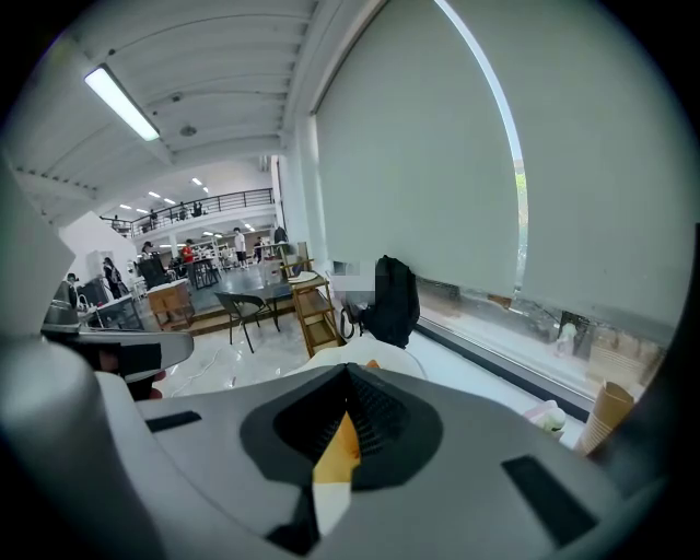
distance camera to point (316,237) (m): 1.80
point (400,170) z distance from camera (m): 0.72
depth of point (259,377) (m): 1.16
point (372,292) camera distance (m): 0.98
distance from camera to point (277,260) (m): 2.83
